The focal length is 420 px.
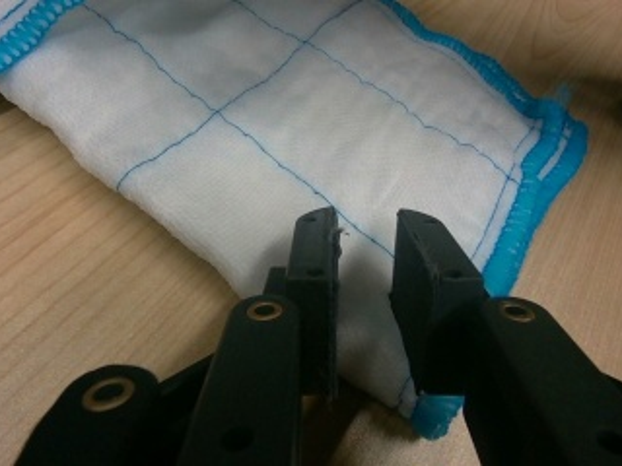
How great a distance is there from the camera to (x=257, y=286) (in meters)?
0.10

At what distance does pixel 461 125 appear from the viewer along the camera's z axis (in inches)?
5.79

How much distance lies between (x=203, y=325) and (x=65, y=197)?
2.03 inches

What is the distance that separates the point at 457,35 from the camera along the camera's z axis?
0.18 m

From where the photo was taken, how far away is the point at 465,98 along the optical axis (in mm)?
157

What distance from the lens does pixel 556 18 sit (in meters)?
0.21

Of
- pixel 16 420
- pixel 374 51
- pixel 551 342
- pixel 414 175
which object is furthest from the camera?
pixel 374 51

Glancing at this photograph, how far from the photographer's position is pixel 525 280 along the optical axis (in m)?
0.12

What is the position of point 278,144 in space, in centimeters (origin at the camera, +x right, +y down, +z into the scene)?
(-1.0, -2.7, 12.8)

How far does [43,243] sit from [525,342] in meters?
0.11

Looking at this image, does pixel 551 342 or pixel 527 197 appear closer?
pixel 551 342

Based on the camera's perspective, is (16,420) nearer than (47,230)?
Yes

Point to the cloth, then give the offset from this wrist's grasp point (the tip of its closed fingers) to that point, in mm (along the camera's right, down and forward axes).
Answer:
(304, 127), offset (-16, -41, 20)

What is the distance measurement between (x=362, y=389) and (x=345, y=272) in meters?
0.03

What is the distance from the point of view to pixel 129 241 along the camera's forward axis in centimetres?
11.0

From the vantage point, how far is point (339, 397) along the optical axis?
0.09m

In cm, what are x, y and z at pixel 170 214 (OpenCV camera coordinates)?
(-3.6, -0.5, 10.9)

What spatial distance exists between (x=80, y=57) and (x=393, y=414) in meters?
0.12
